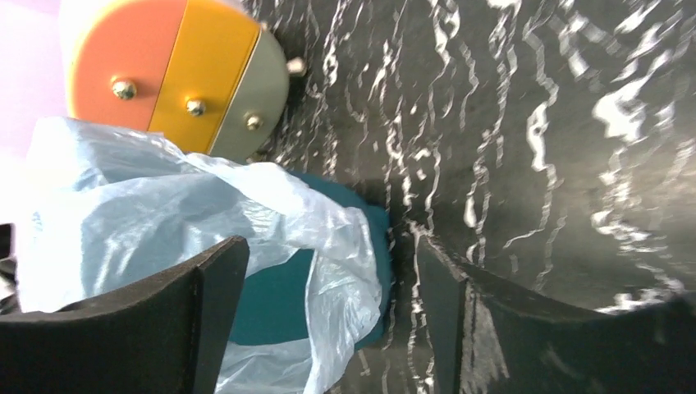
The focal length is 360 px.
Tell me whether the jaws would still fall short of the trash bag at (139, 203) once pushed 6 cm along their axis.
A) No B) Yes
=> A) No
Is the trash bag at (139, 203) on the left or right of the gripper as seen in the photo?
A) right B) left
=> B) left
